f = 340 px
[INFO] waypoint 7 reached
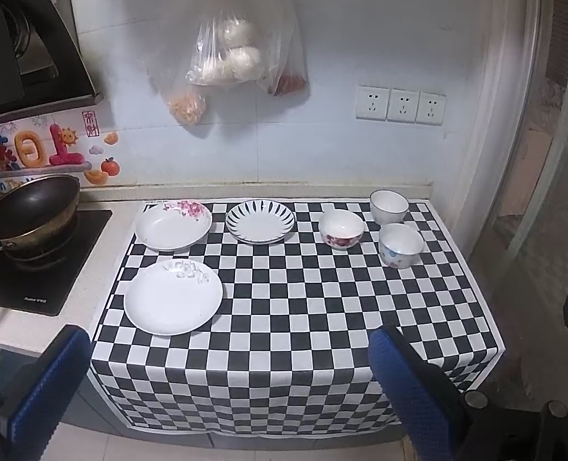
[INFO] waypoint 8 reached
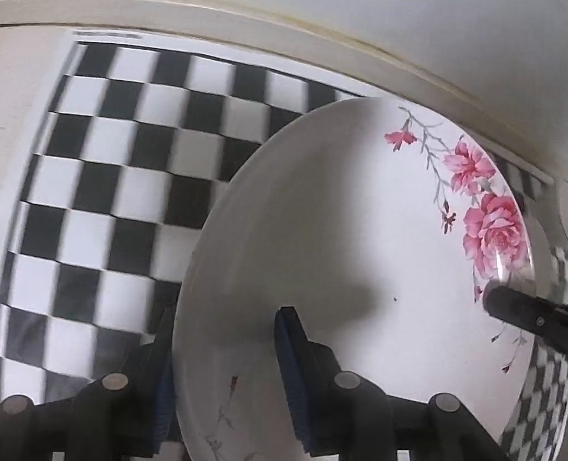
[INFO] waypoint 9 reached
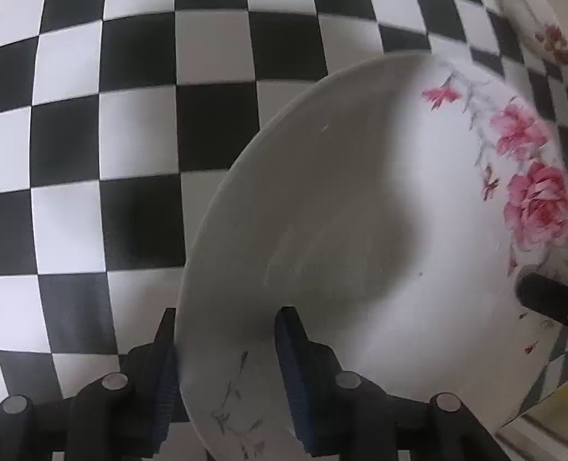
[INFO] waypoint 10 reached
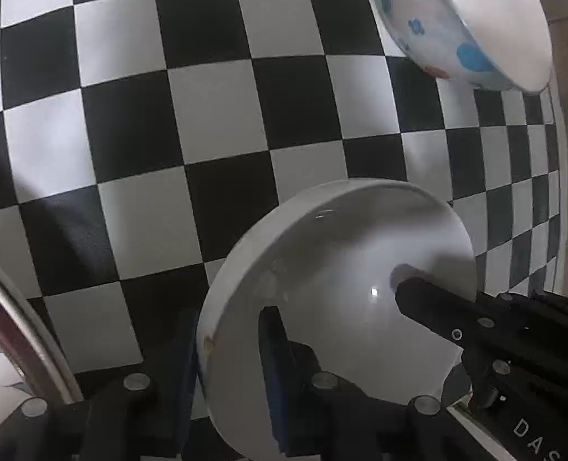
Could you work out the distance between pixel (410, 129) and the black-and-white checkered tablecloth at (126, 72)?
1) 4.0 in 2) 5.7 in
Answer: 2
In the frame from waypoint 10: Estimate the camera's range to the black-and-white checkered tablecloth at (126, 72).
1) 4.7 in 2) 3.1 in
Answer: 1
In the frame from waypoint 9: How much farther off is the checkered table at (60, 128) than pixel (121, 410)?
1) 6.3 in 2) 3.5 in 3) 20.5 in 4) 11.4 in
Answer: 2
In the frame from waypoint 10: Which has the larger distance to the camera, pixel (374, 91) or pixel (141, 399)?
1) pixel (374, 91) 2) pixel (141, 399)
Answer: 1
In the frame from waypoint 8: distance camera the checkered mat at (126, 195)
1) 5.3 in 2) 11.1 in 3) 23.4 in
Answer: 2
